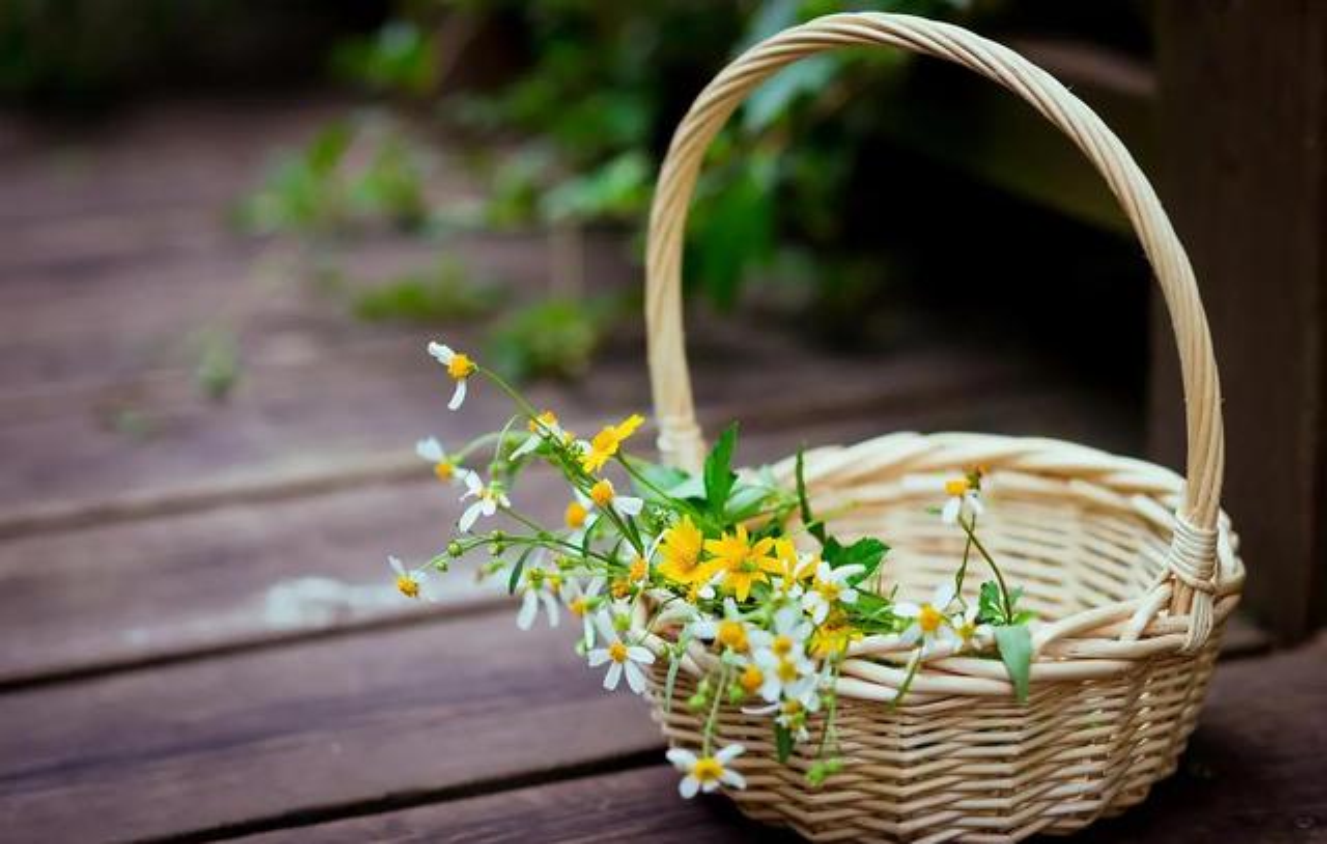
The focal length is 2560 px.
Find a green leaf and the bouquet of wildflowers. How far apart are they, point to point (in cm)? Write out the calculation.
Green leaf: pixel (805, 502), depth: about 112.6 cm
Bouquet of wildflowers: pixel (708, 579), depth: about 102.5 cm
Difference across the image: about 5.2 cm
Depth difference = 112.6 - 102.5 = 10.1 cm
Total distance = sqrt(difference across the image^2 + depth difference^2) = sqrt(5.2^2 + 10.1^2) = 11.4 cm
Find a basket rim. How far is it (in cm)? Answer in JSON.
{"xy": [1052, 639], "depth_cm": 100.5}
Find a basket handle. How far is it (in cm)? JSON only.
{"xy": [1056, 113], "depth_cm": 99.9}
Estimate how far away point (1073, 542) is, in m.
1.210
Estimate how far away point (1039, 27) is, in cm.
161.2
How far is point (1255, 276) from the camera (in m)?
1.240
